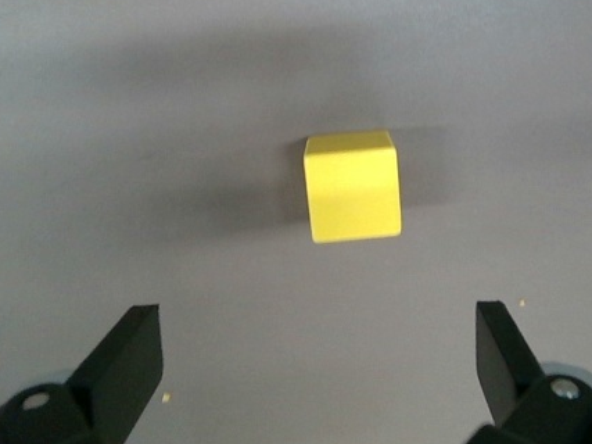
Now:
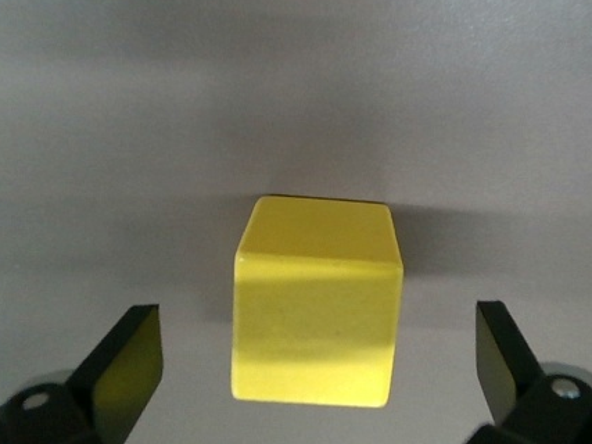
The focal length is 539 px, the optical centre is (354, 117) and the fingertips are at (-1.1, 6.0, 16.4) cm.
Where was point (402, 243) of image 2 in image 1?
[397, 146]
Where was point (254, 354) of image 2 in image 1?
[321, 211]
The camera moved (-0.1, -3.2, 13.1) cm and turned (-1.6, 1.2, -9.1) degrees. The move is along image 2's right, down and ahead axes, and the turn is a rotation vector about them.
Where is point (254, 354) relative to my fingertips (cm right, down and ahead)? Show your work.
Same point in image 1: (321, 211)
Lens distortion: small
Without the rotation = (321, 211) rotated by (1.6, -1.2, 9.1) degrees = (297, 189)
Disparity in y = 189 − 354 = -165 px
Pixels from centre = 189 − 117 = 72 px
Depth = (focal length × move down − pixels from centre × move ahead) / disparity = (539 × (-3.2) − 72 × 13.1) / (-165) = (-1724.8 − 943.2) / (-165) = -2668 / (-165) = 16.2 cm
Right of the camera = (x − centre x) × depth / focal length = (254 − 354) × 16.2 / 539 = -3.0 cm
Down from the camera = (y − centre y) × depth / focal length = (354 − 117) × 16.2 / 539 = 7.1 cm
From the fingertips = (right, down, depth) − fingertips = (-3.0, 7.1, 16.2) − (-1.1, 6.0, 16.4) = (-1.9, 1.1, -0.2) cm
Between the fingers? maybe
